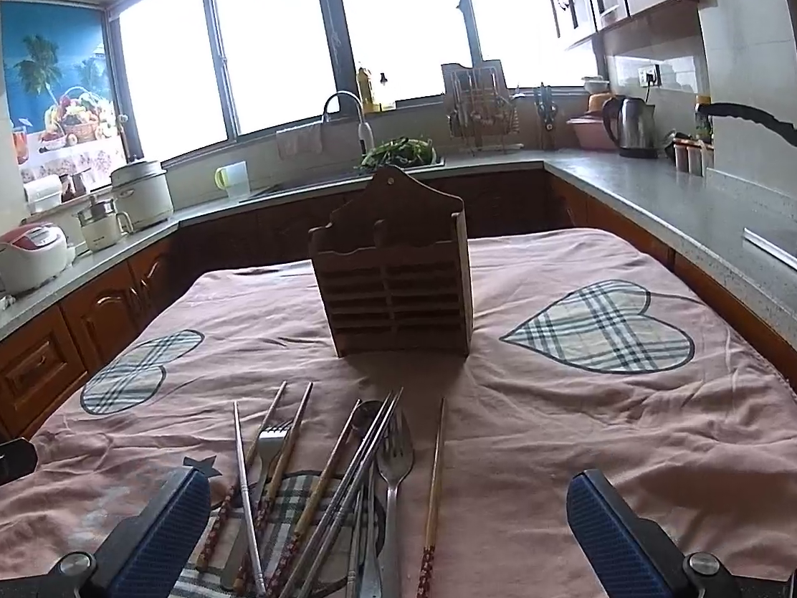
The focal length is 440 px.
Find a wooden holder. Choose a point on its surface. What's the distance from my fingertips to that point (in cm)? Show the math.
Where the fingertips would meet: at (390, 466), depth ≈ 12.9 cm
Wooden holder: at (394, 290), depth ≈ 42.2 cm
Forward = object depth − fingertip depth = 42.2 − 12.9 = 29.3 cm
Right of the fingertips ≈ 0.7 cm
Down from the fingertips ≈ -8.8 cm
Straight-line distance = √(forward² + right² + down²) = √(29.3² + 0.7² + (-8.8)²) = 30.6 cm
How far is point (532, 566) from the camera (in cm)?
21.5
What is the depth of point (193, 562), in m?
0.25
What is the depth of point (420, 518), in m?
0.27
